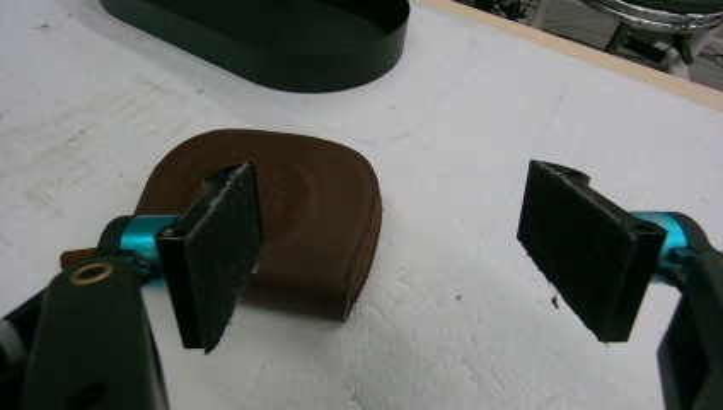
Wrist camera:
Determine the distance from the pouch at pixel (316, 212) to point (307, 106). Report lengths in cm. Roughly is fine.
I get 11cm.

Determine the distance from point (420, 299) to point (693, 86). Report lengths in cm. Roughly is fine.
I get 32cm.

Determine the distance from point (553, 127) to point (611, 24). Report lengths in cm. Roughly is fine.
I get 202cm.

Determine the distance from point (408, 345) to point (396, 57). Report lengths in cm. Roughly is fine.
I get 21cm.

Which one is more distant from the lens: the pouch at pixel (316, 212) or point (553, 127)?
That would be point (553, 127).

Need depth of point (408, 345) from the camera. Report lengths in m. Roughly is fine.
Its depth is about 0.15m.

